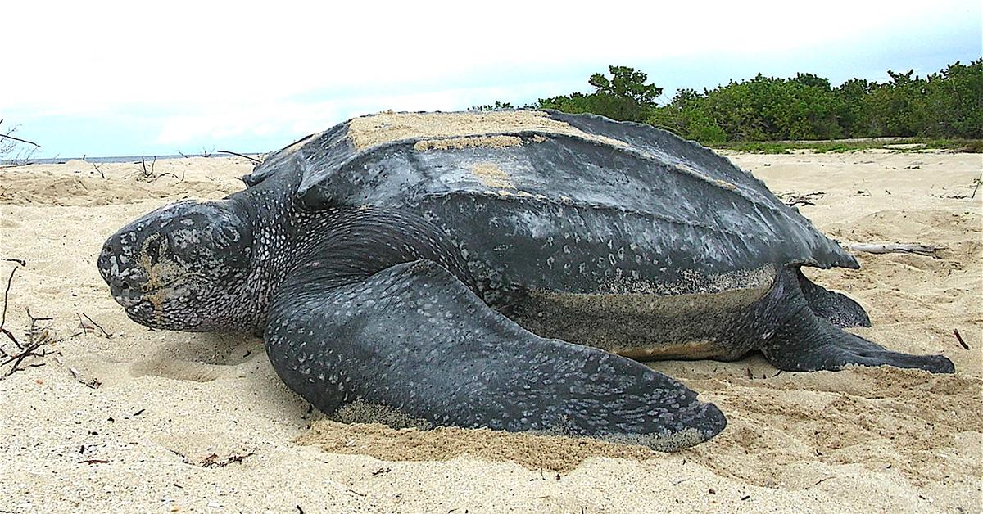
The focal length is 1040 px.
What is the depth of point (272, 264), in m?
2.368
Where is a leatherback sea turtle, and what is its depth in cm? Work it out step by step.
Location: (500, 275)
Edge pixels: (104, 251), (948, 363)
Size in pixels = sqrt((948 - 104)**2 + (363 - 251)**2) = 851 px
Physical size ~ 186.7 cm
Distance from the camera = focal length * physical size / size in pixels = 1040 * 186.7 / 851 = 228.2 cm
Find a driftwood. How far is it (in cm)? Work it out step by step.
Location: (894, 248)
Edge pixels: (847, 246), (943, 246)
Size in pixels = 943 - 847 = 96 px
Physical size ~ 32.5 cm
Distance from the camera = focal length * physical size / size in pixels = 1040 * 32.5 / 96 = 352.1 cm
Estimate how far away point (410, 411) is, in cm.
191.2
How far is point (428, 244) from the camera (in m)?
2.200
